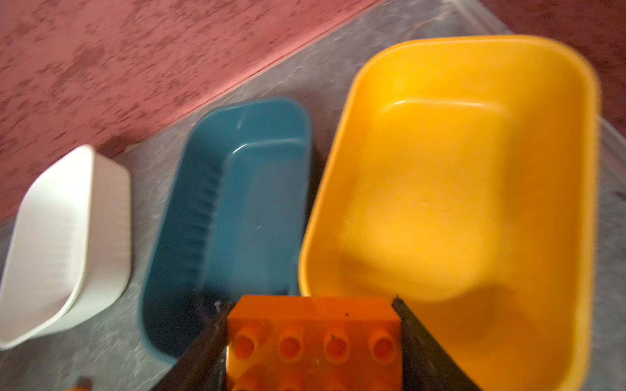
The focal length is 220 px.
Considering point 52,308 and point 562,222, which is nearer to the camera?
point 562,222

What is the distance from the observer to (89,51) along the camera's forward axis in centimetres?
29.8

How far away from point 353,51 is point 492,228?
263mm

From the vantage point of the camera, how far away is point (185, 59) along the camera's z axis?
341 mm

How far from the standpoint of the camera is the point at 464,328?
0.17 meters

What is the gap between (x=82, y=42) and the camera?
0.29m

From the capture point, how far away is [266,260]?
0.25 metres

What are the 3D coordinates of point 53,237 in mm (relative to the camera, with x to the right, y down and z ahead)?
(-425, 75, 365)

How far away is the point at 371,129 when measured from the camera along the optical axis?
0.25 metres

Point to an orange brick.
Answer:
(314, 338)

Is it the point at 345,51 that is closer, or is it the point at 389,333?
the point at 389,333

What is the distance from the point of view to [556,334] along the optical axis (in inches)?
4.86

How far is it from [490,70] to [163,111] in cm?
48.0

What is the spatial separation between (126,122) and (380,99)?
1.461ft

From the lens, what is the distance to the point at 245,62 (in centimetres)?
37.2

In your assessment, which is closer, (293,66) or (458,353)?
(458,353)

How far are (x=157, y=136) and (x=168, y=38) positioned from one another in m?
0.16

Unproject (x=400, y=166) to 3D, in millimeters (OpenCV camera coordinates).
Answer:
(96, -23, 230)
